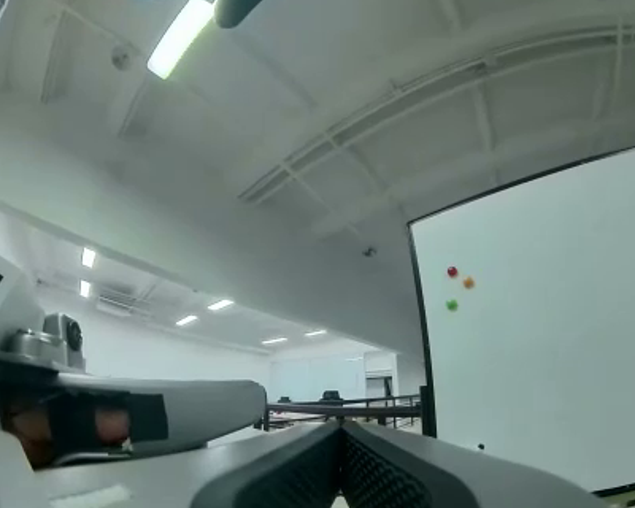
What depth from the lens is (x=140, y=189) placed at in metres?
2.473

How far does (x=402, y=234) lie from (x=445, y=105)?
2.154 meters

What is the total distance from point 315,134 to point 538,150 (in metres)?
2.718

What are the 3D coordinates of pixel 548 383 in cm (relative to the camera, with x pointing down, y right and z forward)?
(27.0, 52.4, 33.9)

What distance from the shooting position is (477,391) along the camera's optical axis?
1.459 feet

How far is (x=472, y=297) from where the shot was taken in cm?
56.6

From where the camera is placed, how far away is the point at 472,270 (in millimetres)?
601

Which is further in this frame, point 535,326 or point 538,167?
point 538,167

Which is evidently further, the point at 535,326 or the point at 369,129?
the point at 369,129

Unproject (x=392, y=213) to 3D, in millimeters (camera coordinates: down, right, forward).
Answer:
(-643, 1129, 3575)

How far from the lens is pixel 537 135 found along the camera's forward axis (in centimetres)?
210.4

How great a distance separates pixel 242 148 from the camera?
2.756 metres

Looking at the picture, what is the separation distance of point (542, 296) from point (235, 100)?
9.258 feet

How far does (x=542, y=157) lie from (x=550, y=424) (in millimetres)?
3493

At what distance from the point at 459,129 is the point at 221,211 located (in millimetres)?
3003

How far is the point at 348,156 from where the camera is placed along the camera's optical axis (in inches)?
111.65

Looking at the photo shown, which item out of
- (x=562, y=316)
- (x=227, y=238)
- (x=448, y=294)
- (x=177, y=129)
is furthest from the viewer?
(x=227, y=238)

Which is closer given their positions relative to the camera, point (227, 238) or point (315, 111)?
point (315, 111)

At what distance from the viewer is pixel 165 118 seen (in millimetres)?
2376

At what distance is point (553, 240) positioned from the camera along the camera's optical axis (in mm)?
469

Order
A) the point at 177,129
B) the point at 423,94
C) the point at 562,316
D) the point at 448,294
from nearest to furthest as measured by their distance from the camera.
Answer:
the point at 562,316 → the point at 448,294 → the point at 423,94 → the point at 177,129

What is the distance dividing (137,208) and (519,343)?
10.708 feet

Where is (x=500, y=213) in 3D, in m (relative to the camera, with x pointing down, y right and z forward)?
(-0.147, 0.541, 0.609)
